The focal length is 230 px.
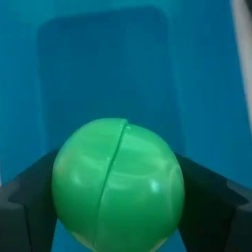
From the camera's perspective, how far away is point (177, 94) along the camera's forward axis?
0.616ft

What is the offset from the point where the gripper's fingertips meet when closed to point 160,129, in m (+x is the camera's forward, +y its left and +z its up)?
(0.077, -0.035, 0.015)

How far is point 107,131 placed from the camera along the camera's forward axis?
3.16 inches

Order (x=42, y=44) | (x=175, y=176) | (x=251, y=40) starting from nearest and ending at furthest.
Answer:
(x=175, y=176) → (x=42, y=44) → (x=251, y=40)

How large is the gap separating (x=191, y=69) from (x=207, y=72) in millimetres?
13

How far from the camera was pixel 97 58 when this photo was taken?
181 millimetres

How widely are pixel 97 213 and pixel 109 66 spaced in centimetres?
13.8

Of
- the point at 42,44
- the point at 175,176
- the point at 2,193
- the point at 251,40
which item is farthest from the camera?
the point at 251,40

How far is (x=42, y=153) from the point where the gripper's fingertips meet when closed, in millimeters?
86

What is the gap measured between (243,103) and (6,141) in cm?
18.9

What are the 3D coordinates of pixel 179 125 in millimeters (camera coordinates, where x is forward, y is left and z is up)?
(187, -41, 0)

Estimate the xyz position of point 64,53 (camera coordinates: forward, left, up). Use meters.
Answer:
(0.178, 0.050, 0.059)

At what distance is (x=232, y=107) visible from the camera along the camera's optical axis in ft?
0.629

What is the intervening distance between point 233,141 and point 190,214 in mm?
127

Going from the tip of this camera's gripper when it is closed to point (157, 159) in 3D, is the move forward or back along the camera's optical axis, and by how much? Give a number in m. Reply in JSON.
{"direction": "back", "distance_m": 0.032}

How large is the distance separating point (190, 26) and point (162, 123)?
80 millimetres

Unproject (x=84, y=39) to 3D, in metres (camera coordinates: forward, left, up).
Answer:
(0.180, 0.034, 0.070)

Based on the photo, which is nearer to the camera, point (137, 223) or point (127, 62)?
point (137, 223)

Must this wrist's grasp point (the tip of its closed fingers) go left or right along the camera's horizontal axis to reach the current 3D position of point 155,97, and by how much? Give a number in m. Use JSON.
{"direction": "right", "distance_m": 0.031}

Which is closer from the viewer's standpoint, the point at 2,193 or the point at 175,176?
the point at 2,193

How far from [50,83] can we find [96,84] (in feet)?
0.123

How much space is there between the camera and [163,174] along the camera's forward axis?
0.075m

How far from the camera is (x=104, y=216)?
0.066m

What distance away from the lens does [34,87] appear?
0.174 metres

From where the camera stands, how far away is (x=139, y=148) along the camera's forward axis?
0.078m

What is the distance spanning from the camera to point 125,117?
0.602 feet
